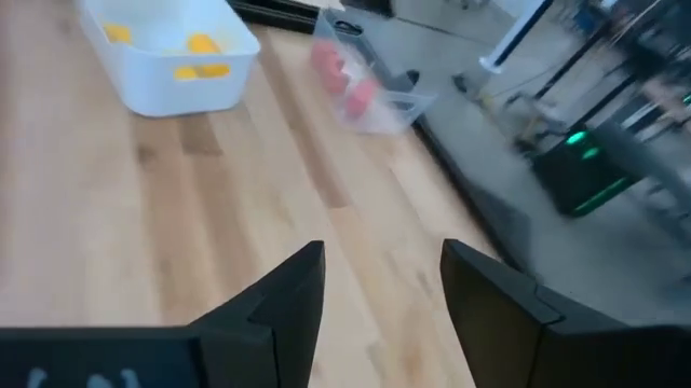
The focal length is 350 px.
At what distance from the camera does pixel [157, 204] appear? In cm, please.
30.9 cm
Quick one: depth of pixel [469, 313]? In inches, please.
3.3 in
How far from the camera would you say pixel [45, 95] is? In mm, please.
328 mm
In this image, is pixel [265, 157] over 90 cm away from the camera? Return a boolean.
False
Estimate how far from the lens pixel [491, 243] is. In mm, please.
479 mm
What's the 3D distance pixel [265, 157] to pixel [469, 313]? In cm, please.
34.7 cm
